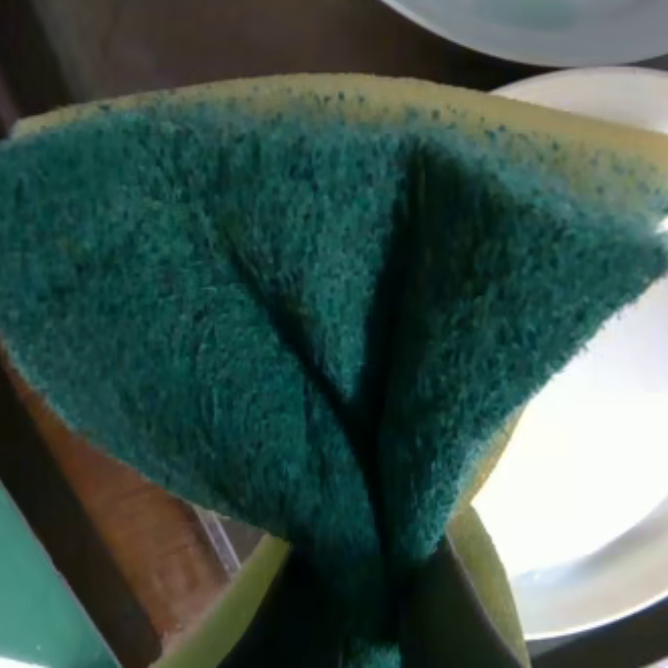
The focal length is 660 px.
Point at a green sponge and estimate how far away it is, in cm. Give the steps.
Pixel: (302, 262)
Edge pixels: (93, 106), (521, 406)
Apparent size = sqrt((521 - 93)^2 + (406 - 106)^2) = 523 px
Real size ≈ 5.2 cm
Distance from the camera = focal length * real size / apparent size = 660 * 5.2 / 523 = 6.6 cm
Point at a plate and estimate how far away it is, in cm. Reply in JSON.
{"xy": [662, 442], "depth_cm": 23.7}
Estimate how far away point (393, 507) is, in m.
0.071
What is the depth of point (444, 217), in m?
0.065
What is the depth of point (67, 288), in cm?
6.8
